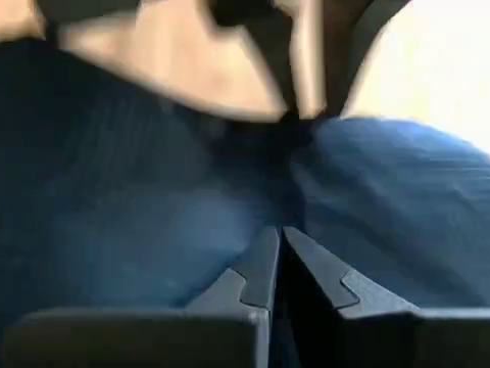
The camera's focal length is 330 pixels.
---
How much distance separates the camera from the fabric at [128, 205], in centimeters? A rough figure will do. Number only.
13

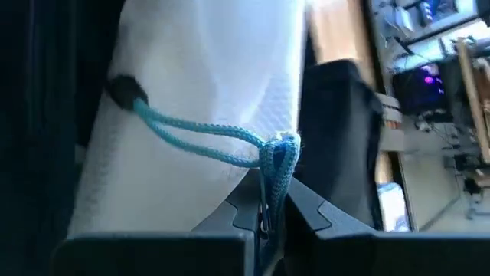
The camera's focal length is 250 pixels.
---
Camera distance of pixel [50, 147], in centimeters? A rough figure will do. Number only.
15

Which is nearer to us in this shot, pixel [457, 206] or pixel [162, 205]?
pixel [162, 205]

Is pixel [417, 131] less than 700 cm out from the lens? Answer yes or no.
Yes.

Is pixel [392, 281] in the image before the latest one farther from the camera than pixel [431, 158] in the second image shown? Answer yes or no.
No.

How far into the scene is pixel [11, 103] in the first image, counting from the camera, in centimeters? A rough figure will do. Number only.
15

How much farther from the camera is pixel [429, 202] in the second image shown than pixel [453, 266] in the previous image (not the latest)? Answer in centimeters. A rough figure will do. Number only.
286

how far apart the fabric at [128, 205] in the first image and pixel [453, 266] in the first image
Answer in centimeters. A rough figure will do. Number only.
12

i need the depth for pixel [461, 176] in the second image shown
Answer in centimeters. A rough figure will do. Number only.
393

